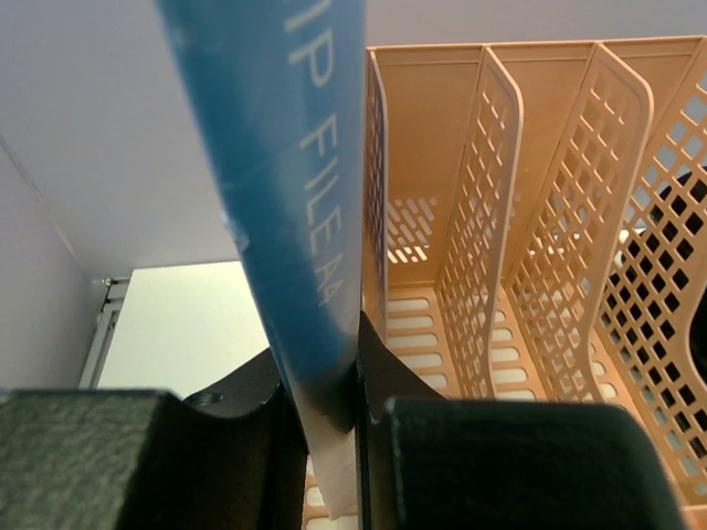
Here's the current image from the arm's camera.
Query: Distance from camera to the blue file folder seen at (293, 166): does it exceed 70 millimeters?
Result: no
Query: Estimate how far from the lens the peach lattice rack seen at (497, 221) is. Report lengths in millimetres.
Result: 298 millimeters
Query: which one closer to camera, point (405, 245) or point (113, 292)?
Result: point (405, 245)
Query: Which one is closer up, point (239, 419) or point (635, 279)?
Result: point (239, 419)
